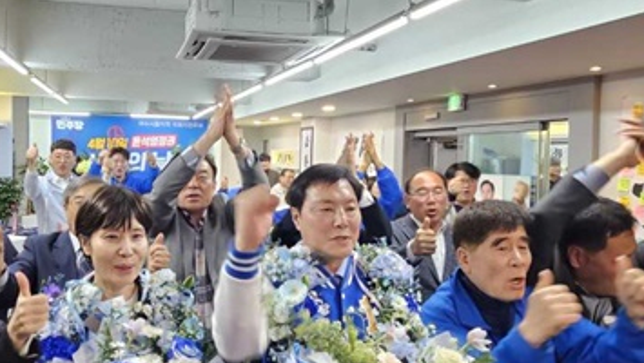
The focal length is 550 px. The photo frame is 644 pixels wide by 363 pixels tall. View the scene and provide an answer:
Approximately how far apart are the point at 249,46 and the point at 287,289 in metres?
4.33

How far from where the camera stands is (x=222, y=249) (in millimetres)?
2695

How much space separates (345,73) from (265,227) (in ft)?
19.8

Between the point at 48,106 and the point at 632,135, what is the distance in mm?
13473

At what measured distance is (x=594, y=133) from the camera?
17.2 feet

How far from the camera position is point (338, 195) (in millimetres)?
1751

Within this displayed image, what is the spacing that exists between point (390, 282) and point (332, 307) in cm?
23

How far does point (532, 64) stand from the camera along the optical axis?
4.85 metres

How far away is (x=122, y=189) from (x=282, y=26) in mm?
3911

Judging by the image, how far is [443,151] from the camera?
7.92m

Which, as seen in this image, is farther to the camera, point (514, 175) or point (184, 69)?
point (184, 69)

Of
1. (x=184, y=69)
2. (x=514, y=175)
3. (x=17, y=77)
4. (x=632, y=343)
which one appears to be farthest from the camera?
(x=17, y=77)

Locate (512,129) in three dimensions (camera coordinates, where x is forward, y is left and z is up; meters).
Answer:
(6.29, -2.02, 0.56)

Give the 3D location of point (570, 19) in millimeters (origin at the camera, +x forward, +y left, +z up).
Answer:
(3728, -1549, 1034)

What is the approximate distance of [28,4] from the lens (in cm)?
681

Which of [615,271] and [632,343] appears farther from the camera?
[615,271]

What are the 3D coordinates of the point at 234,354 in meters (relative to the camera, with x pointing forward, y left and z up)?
(1.30, 0.21, -0.41)

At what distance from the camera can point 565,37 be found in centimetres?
385

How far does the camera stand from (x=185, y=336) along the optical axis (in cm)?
140

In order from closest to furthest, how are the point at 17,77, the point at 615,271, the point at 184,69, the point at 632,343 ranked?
the point at 632,343
the point at 615,271
the point at 184,69
the point at 17,77

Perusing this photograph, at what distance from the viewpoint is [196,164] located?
241cm

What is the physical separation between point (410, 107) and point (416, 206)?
4788 millimetres
